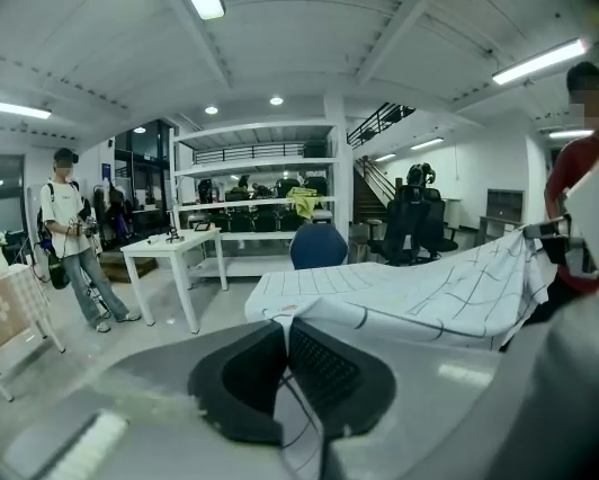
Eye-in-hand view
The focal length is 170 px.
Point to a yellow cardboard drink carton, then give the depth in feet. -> I can't tell, because I don't see any yellow cardboard drink carton.
